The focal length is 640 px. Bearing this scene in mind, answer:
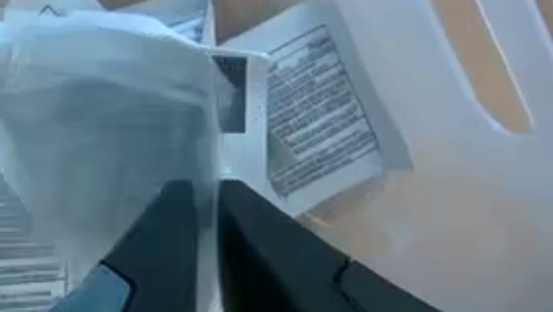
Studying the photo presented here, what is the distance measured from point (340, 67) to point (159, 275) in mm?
127

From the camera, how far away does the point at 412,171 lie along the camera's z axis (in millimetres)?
205

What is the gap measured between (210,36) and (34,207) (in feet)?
0.208

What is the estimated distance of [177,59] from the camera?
150 millimetres

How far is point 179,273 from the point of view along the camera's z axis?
2.86 inches

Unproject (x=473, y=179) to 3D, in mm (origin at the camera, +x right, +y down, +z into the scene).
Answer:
(60, 7, 215)

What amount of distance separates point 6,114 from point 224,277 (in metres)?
0.083

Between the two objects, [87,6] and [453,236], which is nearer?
[87,6]

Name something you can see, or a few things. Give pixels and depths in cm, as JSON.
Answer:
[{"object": "pale white packet", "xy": [85, 110], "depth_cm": 15.0}]

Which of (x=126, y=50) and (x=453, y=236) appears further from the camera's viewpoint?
(x=453, y=236)

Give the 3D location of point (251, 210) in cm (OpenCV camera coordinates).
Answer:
(-0.4, 0.8, 9.4)

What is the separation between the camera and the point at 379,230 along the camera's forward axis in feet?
0.684

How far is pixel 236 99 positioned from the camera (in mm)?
159

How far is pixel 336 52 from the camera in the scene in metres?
0.187

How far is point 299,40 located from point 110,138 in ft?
0.207

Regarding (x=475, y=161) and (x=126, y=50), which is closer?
(x=126, y=50)

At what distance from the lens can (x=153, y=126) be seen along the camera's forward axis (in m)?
0.151

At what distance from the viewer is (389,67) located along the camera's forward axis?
19.5 cm
